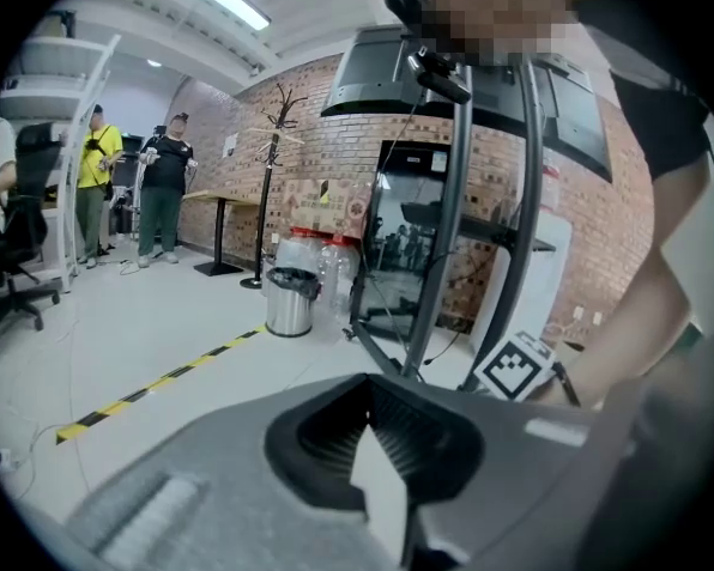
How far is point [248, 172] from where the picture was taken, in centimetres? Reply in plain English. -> The depth of point [248, 172] is 160.6 cm.
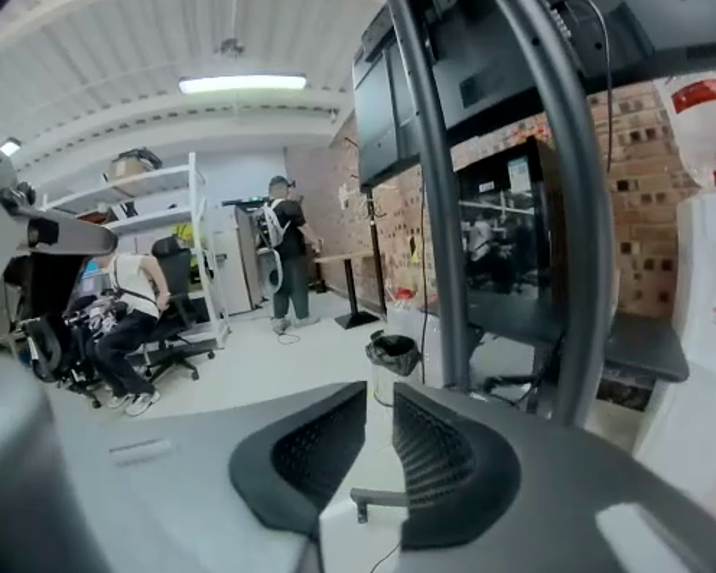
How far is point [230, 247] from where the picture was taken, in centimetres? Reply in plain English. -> The depth of point [230, 247] is 328.3 cm.
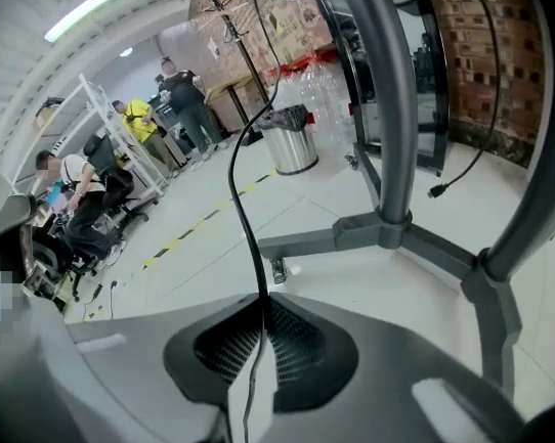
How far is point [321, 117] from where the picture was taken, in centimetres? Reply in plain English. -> The depth of point [321, 117] is 61.8 cm.
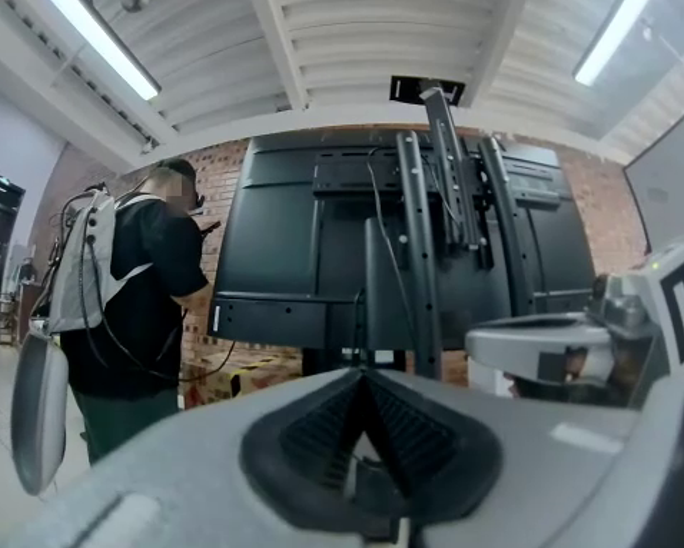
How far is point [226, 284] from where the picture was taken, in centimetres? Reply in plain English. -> The depth of point [226, 284] is 51.0 cm.
